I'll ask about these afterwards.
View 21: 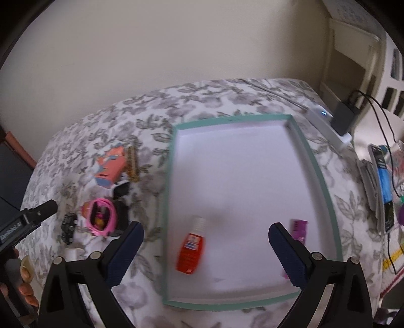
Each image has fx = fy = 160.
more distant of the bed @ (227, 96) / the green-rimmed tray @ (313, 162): bed
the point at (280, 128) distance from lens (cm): 27.1
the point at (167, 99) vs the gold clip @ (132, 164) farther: point at (167, 99)
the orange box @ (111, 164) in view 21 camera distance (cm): 23.4
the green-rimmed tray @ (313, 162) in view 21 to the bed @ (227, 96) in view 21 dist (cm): 26.3
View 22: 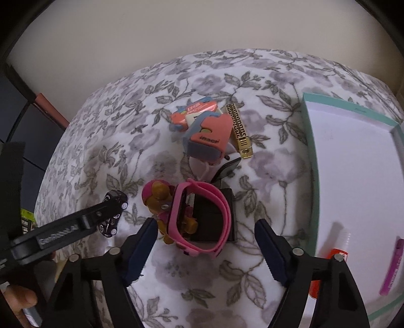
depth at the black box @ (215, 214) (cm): 13.6
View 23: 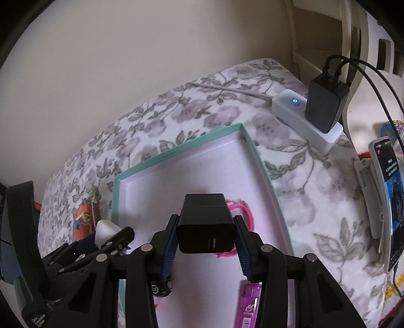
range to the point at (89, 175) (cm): 34.4
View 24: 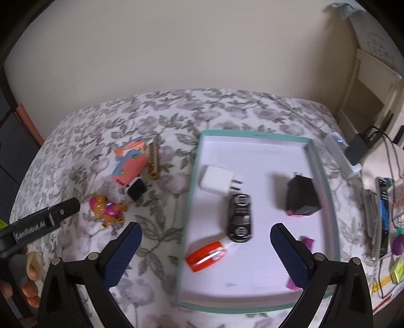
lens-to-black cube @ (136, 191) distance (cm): 24.7
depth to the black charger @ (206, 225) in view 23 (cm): 9.5
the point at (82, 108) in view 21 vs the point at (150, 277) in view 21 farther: point at (82, 108) in view 21
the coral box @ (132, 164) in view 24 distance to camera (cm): 24.5
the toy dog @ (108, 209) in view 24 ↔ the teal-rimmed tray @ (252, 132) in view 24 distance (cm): 29.6
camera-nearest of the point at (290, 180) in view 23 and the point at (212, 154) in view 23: point at (290, 180) in view 23
